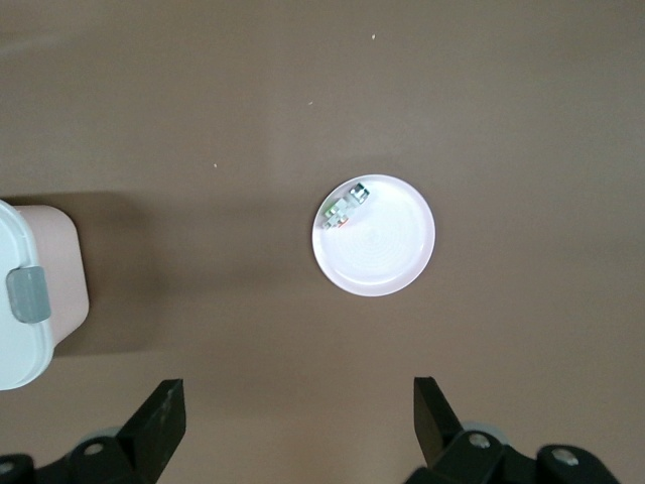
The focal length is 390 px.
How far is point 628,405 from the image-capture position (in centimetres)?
66.4

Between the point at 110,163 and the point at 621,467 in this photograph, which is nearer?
the point at 110,163

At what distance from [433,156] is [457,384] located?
0.377m

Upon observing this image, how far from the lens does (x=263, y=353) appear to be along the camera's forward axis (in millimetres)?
633

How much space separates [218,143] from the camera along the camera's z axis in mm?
572

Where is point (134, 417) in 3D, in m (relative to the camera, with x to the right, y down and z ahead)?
(-0.059, 0.054, 0.120)

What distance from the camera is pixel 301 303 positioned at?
619mm

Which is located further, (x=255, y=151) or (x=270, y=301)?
(x=270, y=301)

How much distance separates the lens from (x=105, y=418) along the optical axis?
25.53 inches

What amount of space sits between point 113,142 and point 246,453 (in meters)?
0.547

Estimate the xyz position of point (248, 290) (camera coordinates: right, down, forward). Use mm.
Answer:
(-120, 74, 613)

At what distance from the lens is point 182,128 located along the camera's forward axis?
56.7 centimetres

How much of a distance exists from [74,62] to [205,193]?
25.6 centimetres

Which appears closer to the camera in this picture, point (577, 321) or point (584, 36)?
point (584, 36)

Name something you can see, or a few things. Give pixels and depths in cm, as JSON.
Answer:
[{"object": "box", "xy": [30, 292], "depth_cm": 44.5}, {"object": "pink plate", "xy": [374, 234], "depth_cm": 60.0}]

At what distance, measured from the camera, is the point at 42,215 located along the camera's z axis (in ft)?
1.680

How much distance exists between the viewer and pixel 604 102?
573mm

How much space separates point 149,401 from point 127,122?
54.1 centimetres
